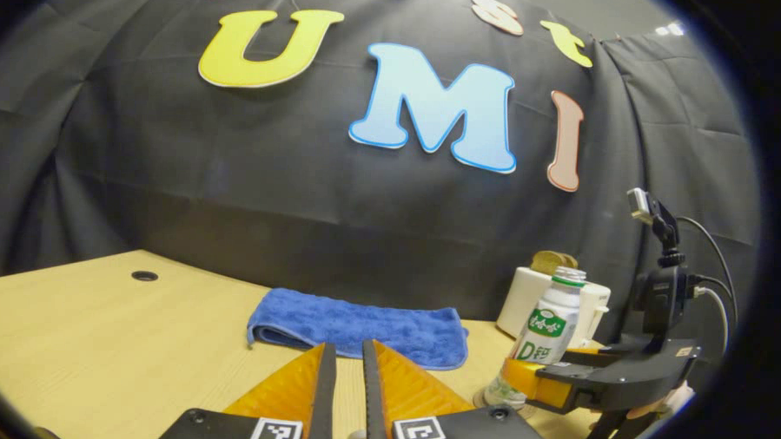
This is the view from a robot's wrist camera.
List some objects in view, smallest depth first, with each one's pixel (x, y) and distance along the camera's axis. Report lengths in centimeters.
blue towel: [432, 339], 40.9 cm
yellow letter: [222, 63], 51.0 cm
blue letter: [479, 95], 55.5 cm
orange letter: [562, 171], 57.5 cm

